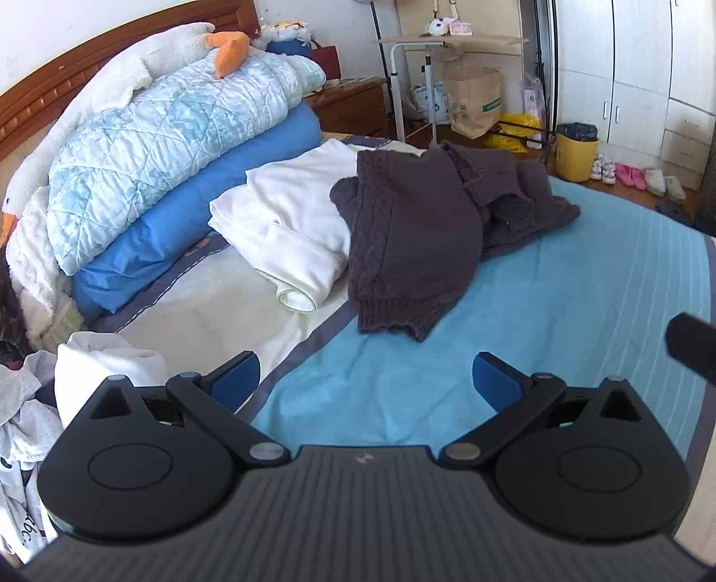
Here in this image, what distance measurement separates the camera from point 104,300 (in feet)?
1.678

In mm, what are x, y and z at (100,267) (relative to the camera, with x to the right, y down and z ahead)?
(-511, -26, 495)

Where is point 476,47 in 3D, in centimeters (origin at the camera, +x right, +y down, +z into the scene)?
(63.6, -134.8, 150.5)

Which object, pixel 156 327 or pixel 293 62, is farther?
pixel 293 62

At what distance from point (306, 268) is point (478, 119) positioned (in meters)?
1.395

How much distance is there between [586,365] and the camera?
1.018ft

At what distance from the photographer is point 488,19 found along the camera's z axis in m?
1.340

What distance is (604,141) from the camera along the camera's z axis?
1366 millimetres

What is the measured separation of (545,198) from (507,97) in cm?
156.4

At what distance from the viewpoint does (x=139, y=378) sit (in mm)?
273

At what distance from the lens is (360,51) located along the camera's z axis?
1532 millimetres

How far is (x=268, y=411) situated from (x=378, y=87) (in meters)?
1.331

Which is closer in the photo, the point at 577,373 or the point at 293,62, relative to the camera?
the point at 577,373

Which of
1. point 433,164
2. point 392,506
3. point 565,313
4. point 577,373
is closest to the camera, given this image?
point 392,506

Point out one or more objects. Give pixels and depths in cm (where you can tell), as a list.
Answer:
- white folded garment (291,211): 49.1 cm
- blue striped sheet (582,323): 35.2 cm
- plush goose (112,72)
- quilted pale-blue blanket (166,148): 48.7 cm

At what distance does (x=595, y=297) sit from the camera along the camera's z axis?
37.4 centimetres

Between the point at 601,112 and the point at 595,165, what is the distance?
13.12 inches

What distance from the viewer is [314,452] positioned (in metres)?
0.061
